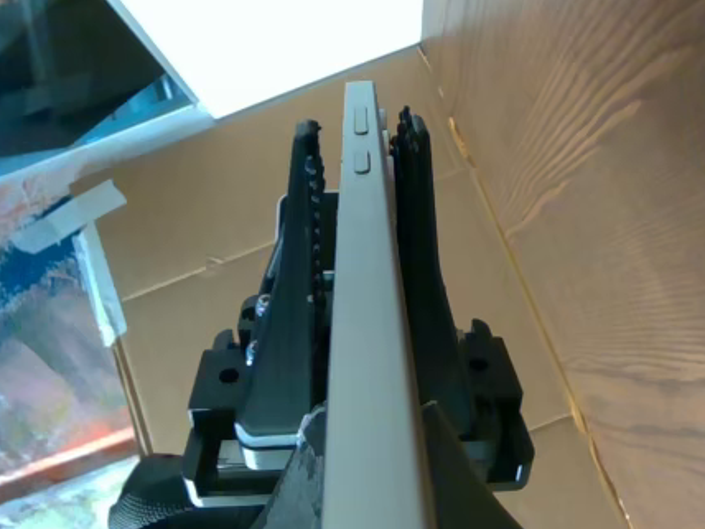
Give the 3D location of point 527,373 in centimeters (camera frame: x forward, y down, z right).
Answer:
(74.2, 15.1, 24.4)

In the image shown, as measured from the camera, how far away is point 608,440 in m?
0.648

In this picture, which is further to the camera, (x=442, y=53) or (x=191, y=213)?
(x=191, y=213)

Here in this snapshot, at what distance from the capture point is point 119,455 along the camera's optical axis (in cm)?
79.1

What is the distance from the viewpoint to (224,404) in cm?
16.3

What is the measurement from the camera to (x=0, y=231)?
0.856m

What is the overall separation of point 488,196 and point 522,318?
181mm

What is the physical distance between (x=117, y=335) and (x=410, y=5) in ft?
2.131

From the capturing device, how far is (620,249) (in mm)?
437

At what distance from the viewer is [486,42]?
22.00 inches

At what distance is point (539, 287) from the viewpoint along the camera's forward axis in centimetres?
69.6

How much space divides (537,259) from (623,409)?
0.195m

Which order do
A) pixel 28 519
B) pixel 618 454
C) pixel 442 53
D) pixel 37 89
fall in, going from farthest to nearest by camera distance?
1. pixel 37 89
2. pixel 28 519
3. pixel 442 53
4. pixel 618 454

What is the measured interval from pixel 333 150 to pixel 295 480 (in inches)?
30.55

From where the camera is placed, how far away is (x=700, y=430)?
0.418 m

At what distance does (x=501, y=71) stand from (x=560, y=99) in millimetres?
122

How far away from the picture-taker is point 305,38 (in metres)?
0.757

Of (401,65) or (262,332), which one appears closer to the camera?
(262,332)

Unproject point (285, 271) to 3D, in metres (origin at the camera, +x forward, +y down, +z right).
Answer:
(0.121, 0.001, -0.015)

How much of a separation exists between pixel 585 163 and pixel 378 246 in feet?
1.320

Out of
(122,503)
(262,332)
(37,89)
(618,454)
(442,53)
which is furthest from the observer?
(37,89)

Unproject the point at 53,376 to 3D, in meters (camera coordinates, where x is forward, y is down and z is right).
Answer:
(0.816, 0.170, -0.453)

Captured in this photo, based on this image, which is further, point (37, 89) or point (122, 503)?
point (37, 89)
